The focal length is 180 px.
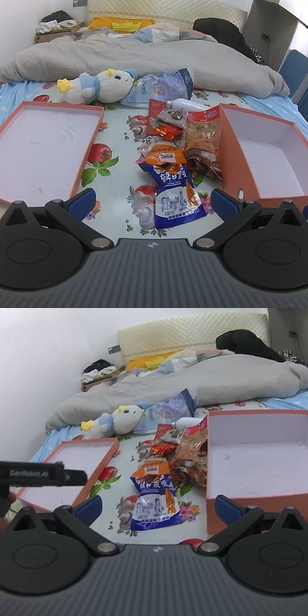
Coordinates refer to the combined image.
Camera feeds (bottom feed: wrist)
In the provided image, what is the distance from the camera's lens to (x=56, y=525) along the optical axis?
0.08 meters

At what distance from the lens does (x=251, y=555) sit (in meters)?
0.05

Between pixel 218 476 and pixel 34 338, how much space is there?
181.6 centimetres

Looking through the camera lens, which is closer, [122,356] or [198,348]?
[198,348]

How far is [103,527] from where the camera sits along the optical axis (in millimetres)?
387

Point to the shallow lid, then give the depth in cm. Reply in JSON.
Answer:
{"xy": [99, 471], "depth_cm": 53.3}

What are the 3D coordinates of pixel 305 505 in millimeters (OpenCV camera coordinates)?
(233, 71, 191)

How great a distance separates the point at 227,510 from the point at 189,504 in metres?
0.29

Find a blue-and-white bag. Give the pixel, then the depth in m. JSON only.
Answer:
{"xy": [156, 502], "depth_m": 0.385}

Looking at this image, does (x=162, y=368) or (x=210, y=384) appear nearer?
(x=210, y=384)

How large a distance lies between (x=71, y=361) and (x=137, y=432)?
5.461 feet

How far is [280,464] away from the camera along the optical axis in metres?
0.39

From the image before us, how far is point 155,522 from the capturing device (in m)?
0.36

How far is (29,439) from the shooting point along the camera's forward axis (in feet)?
3.77

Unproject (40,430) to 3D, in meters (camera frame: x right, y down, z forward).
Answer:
(-0.982, -0.255, 1.263)

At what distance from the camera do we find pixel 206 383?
2.378ft

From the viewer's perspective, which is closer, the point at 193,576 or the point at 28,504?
the point at 193,576

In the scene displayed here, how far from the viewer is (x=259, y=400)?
663 millimetres

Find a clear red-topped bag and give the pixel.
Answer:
(191, 443)

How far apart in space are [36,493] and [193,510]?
538mm

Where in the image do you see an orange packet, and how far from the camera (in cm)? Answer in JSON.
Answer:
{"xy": [152, 469], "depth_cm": 44.6}

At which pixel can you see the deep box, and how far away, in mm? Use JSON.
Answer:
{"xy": [272, 505], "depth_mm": 200}
